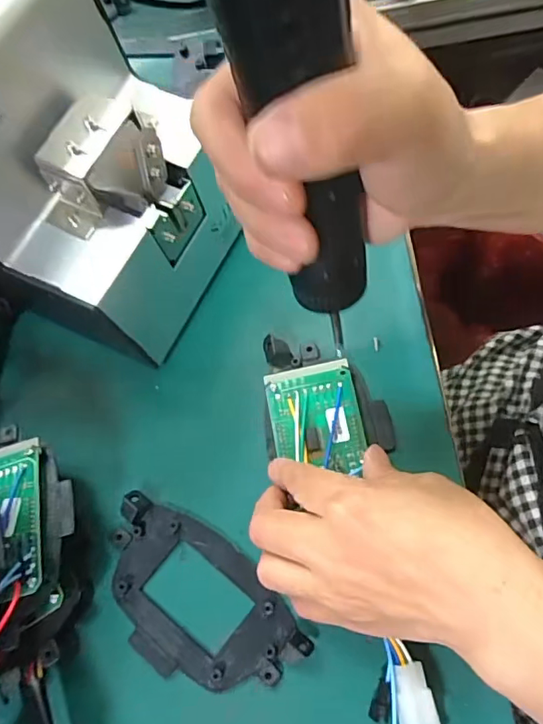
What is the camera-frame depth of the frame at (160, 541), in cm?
26.0
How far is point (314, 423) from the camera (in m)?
0.277
